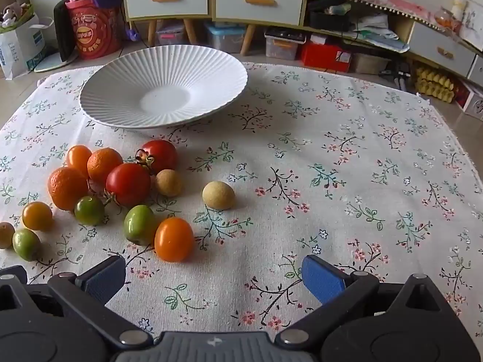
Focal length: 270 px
The orange cherry tomato located at <174, 237> has a width of 1 inch.
The distance separating the green fruit located at <141, 223> and the cloth located at <346, 171> is roughly 8 inches.
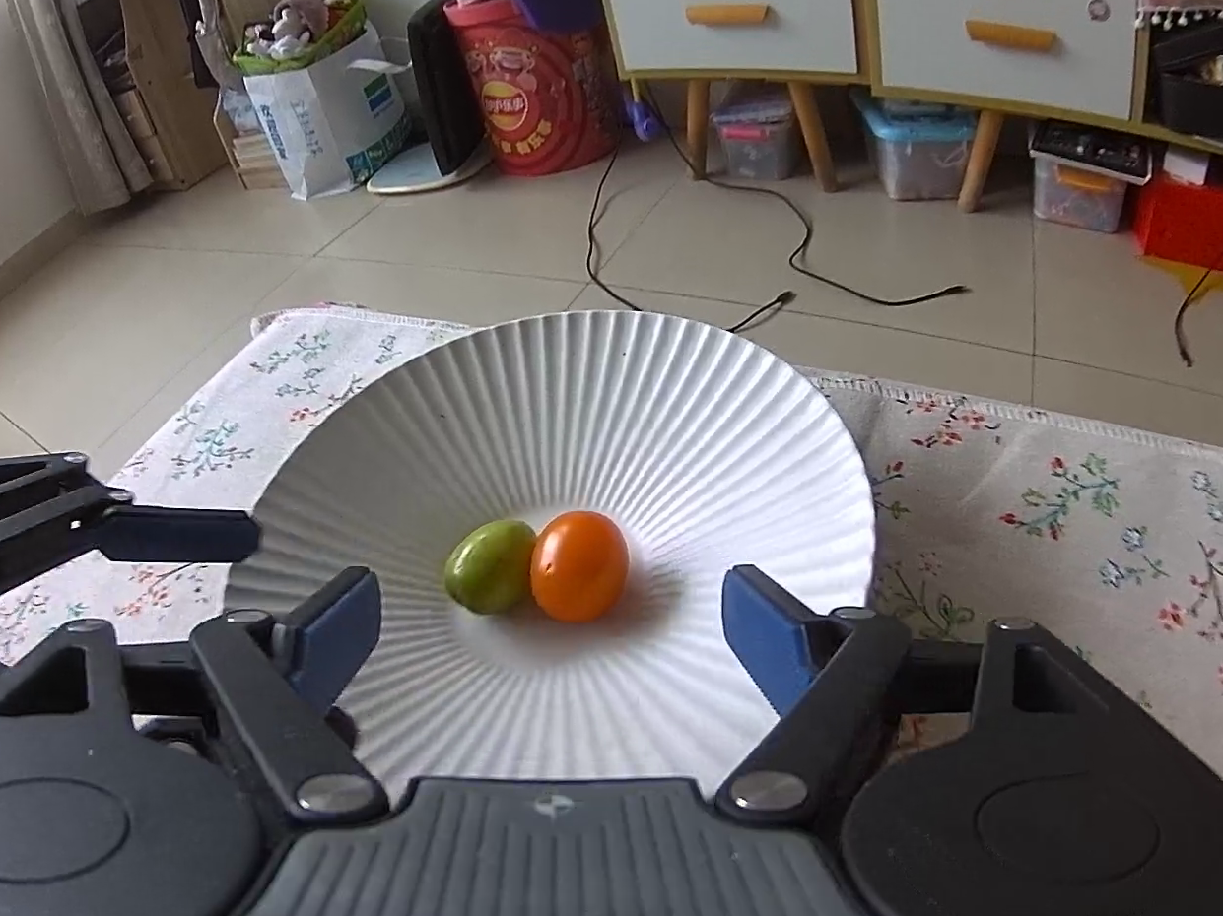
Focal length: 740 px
The green fruit located at <488, 567> has a width of 1 inch.
The distance separating the green fruit located at <488, 567> and the white ribbed plate located at <668, 425> is roughly 3 inches.
